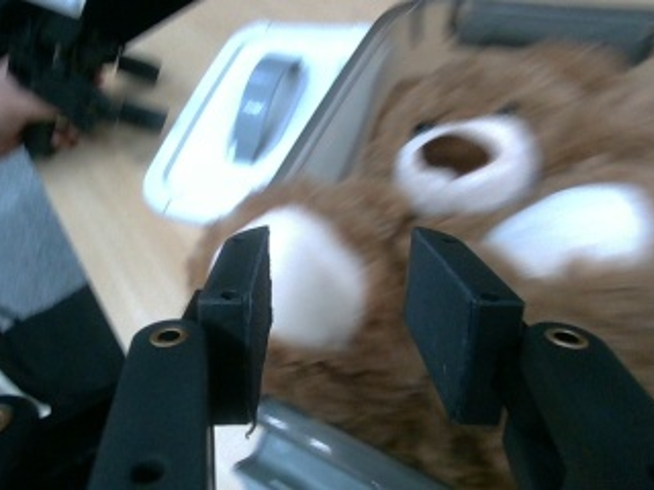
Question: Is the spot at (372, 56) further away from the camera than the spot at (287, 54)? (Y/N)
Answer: N.

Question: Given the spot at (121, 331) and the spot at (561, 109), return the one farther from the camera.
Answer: spot at (121, 331)

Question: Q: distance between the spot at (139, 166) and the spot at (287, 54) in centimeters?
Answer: 18.6

